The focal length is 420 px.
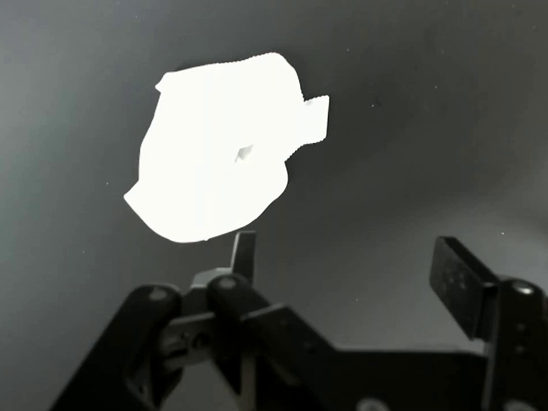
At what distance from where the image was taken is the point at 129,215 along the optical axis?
37.1cm

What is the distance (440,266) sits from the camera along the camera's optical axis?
6.22 inches

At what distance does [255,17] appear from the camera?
12.76 inches

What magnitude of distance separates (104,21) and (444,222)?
1.177 ft

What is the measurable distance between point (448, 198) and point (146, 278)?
0.307 m

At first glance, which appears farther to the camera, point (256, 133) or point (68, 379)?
point (68, 379)

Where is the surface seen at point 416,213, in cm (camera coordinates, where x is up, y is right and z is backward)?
(-0.8, 14.3, -42.1)

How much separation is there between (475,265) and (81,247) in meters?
0.337

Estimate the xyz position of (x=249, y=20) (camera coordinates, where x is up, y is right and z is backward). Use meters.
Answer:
(0.143, -0.019, -0.324)

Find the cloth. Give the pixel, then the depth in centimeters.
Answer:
[214,149], 35.3 centimeters

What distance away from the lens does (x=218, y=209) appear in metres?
0.379

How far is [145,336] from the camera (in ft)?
0.313

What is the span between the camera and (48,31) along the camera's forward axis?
304 millimetres

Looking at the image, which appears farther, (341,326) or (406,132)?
(341,326)

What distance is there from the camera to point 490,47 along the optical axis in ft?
1.200

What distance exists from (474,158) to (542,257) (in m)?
0.166

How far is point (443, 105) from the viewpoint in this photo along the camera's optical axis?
38.0 cm
